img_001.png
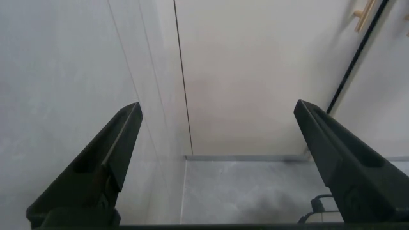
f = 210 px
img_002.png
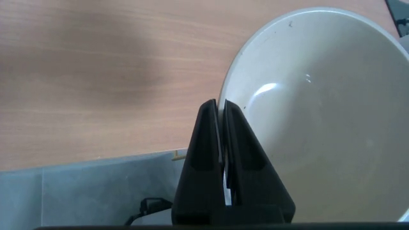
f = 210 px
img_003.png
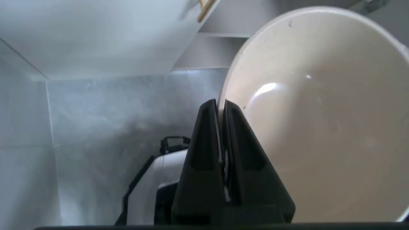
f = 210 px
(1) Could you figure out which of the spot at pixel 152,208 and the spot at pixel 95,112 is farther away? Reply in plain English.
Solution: the spot at pixel 95,112
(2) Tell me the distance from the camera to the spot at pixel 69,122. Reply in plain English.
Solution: The camera is 0.778 metres from the spot at pixel 69,122.
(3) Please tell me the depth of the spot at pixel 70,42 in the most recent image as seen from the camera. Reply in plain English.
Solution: About 0.461 metres from the camera.
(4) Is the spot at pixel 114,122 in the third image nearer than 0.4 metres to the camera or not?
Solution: no
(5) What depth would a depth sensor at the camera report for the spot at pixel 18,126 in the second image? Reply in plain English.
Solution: Looks like 0.243 metres.
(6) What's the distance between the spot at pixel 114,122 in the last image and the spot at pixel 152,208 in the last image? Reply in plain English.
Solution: ~0.386 metres
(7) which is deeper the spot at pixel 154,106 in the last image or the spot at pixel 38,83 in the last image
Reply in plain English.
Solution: It's the spot at pixel 154,106 in the last image.
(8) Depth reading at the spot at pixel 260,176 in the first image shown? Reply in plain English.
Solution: The spot at pixel 260,176 in the first image shown sits about 0.814 metres away.
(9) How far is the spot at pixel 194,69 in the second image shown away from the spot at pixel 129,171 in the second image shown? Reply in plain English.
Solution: It's about 0.808 metres.
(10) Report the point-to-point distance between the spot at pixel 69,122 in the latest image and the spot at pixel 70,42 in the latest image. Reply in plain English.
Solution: Around 0.422 metres.
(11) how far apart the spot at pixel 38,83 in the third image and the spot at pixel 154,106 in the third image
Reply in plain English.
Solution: That's roughly 0.413 metres.
